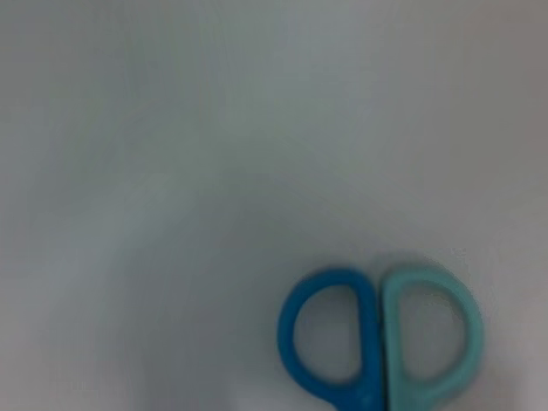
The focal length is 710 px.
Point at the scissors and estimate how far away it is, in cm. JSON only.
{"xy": [375, 406], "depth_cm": 18.1}
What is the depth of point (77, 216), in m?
0.192
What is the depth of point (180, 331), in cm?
19.0
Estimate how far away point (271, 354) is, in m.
0.188
